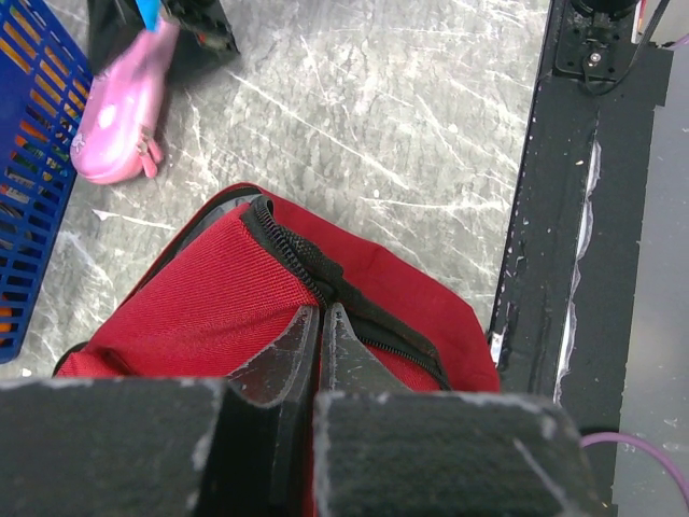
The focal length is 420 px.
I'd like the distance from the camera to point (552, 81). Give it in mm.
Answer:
438 millimeters.
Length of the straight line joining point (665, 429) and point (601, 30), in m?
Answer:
0.392 meters.
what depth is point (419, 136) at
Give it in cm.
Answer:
44.0 centimeters.
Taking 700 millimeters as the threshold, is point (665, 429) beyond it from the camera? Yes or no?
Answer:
No.
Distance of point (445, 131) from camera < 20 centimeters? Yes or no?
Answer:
No.
